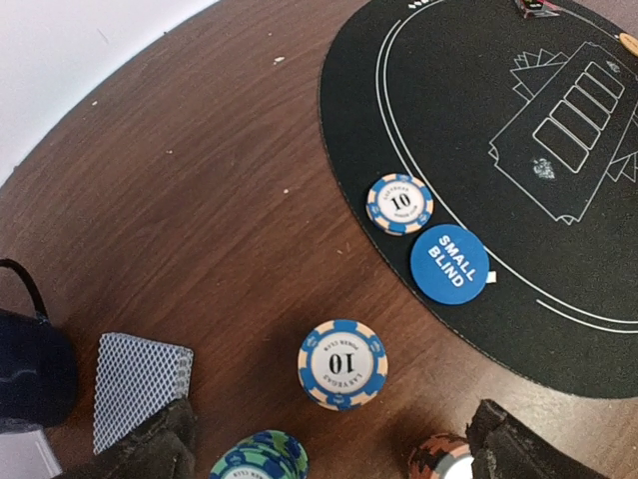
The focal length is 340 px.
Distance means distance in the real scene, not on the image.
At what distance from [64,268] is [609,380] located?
1.352ft

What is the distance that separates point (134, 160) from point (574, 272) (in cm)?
34.6

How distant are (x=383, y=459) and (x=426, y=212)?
5.76 inches

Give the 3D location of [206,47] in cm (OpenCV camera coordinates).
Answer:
(-11.9, -20.1, 30.1)

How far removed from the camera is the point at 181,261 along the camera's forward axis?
0.213 meters

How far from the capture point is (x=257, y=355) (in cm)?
18.5

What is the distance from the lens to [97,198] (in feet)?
0.805

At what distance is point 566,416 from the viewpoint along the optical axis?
146 mm

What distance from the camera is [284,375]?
0.589ft

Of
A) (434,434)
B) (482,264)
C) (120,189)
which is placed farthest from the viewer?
(120,189)

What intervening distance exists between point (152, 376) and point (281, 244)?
0.373 ft

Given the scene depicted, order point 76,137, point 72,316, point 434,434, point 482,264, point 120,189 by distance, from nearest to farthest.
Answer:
point 434,434
point 482,264
point 72,316
point 120,189
point 76,137

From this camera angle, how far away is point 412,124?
229 millimetres

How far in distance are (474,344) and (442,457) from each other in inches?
2.77

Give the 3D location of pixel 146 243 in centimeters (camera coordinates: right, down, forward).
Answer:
(-12.5, 0.2, 22.2)

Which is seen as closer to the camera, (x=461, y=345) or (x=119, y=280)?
(x=461, y=345)

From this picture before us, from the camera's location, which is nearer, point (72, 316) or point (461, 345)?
point (461, 345)

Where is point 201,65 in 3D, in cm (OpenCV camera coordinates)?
(-11.7, -17.2, 28.9)

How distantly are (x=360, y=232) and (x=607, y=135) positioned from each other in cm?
24.3

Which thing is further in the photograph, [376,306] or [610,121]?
[610,121]

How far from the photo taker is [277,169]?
0.754ft

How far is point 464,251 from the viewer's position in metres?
0.187

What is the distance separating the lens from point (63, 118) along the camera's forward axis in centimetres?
30.2
